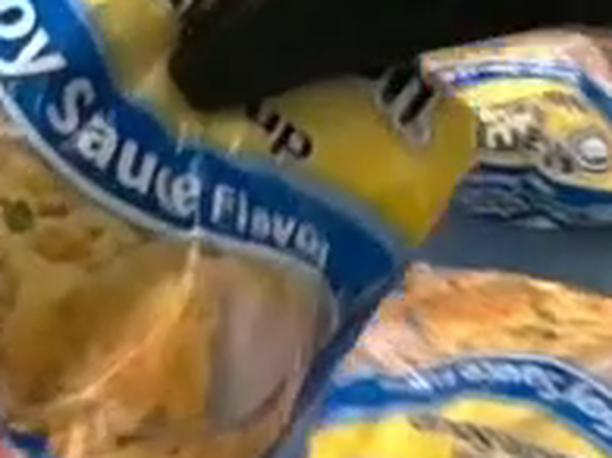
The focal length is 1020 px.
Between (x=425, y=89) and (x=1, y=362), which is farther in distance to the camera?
(x=425, y=89)

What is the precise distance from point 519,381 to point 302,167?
17.2 cm

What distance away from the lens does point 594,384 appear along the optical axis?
1.065 ft

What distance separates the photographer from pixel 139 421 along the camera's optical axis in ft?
0.556

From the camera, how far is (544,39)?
0.433 meters

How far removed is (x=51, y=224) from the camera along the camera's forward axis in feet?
0.527

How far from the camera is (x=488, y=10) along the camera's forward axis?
18.4 centimetres

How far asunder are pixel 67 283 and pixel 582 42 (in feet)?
1.055

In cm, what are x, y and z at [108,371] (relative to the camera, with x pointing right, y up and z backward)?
(-3.3, -2.4, -16.8)

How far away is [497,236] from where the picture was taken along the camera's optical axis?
0.403 meters

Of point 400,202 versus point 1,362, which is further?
point 400,202

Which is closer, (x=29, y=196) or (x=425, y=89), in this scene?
(x=29, y=196)

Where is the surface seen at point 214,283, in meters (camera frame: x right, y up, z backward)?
(-0.015, -0.010, -0.173)

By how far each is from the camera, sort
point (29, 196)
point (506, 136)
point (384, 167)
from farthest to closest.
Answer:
point (506, 136) > point (384, 167) > point (29, 196)

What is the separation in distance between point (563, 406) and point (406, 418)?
0.051 meters

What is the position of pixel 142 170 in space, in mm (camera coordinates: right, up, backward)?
(-26, 9, -165)

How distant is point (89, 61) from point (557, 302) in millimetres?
227

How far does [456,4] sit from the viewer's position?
0.180 metres

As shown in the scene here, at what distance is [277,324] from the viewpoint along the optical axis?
0.180 metres

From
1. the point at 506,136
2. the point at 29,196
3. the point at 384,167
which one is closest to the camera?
the point at 29,196

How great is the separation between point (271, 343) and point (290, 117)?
0.039 meters

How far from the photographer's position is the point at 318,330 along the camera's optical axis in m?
0.188

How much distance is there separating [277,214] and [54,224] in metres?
0.038
